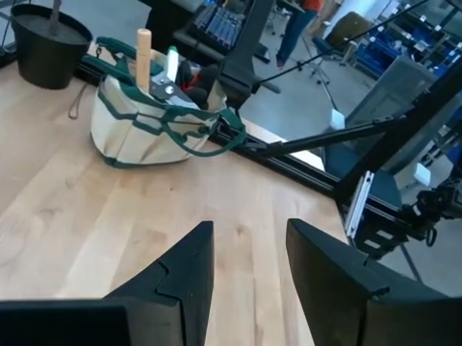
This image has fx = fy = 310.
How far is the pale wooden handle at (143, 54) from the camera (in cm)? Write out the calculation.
Actual size ~ 7.4 cm
Edges: (141, 90), (145, 29)
Apparent size = sqrt((145 - 141)**2 + (90 - 29)**2) = 61 px
Distance from the camera = focal length * actual size / apparent size = 310 * 7.4 / 61 = 37.6 cm
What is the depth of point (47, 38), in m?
0.462
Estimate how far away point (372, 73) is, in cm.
525.7
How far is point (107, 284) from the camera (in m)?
0.346
